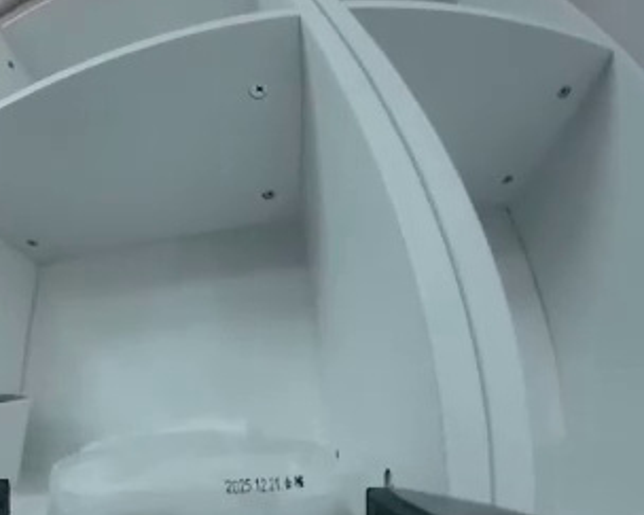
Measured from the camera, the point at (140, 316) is thirty-three centimetres away.
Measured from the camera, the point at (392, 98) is sixteen centimetres away.
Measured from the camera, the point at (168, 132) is twenty-five centimetres away.
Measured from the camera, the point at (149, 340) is thirty-one centimetres away.
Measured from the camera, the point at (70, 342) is thirty centimetres away.
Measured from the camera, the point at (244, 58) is twenty-two centimetres away.
